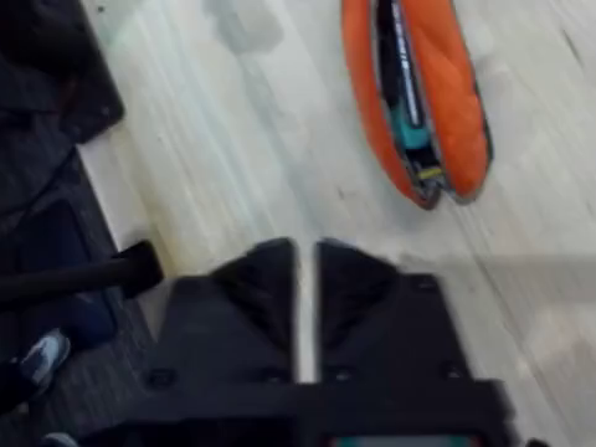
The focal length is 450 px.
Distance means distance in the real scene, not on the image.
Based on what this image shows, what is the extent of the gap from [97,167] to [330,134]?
0.258m

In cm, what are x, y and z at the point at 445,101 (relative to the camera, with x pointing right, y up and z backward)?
(9.8, 8.2, -30.0)

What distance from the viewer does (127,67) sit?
0.473m

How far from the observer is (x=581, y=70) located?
0.341m

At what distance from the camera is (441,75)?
30.1 cm

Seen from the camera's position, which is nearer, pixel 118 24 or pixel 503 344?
pixel 503 344

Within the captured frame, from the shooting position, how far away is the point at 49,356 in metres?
1.528

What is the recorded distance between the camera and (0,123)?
1707 mm

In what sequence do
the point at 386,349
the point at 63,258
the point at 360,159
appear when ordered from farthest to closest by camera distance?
the point at 63,258 → the point at 360,159 → the point at 386,349

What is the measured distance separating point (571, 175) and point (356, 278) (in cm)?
27.2

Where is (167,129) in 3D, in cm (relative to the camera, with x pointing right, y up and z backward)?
(-13.2, 9.4, -45.7)

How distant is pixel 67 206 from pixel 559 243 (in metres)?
1.612

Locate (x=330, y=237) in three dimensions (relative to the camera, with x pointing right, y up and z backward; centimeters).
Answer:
(2.9, -1.3, -40.3)

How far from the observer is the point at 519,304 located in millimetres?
356

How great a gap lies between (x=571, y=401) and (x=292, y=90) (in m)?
0.342

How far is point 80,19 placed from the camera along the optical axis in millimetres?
480

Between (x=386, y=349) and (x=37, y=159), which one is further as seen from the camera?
(x=37, y=159)

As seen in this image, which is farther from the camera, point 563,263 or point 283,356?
point 563,263

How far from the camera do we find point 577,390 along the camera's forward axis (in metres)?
0.343

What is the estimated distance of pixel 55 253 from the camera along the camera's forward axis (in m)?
1.619

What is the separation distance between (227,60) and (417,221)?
0.236 meters

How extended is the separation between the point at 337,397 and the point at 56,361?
172.3 centimetres

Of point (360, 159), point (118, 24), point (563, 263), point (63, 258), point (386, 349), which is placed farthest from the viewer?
point (63, 258)
